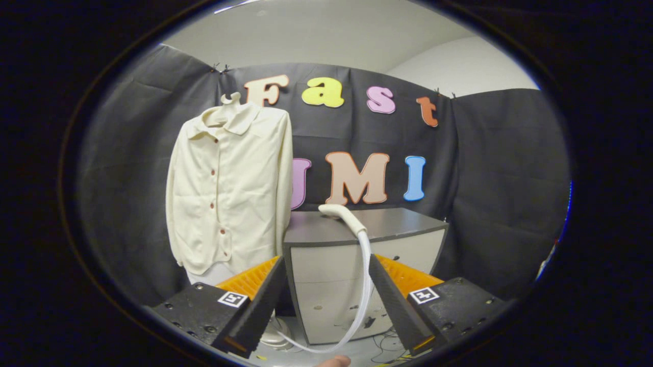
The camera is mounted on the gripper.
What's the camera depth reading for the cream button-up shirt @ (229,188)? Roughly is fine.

14 inches

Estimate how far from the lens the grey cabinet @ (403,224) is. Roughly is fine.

20 inches

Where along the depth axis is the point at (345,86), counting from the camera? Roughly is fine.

31 inches

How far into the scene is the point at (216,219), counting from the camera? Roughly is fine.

14 inches

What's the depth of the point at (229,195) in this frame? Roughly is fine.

14 inches

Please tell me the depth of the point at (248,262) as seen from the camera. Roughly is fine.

14 inches

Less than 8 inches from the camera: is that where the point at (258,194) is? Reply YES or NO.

NO

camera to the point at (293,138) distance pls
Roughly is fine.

31 inches

